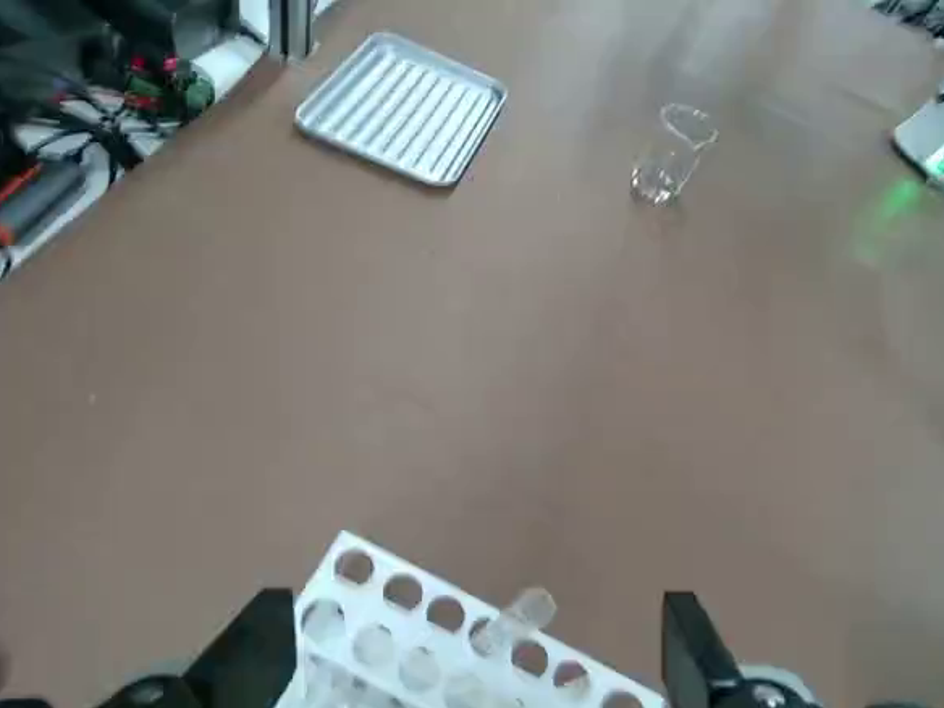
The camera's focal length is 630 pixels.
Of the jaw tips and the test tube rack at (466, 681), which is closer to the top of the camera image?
The jaw tips.

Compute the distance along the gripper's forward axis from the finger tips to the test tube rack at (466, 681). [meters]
0.181 m.

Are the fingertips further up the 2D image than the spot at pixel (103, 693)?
Yes.

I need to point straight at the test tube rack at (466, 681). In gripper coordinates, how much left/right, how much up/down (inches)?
0.9 in left; 5.3 in down.

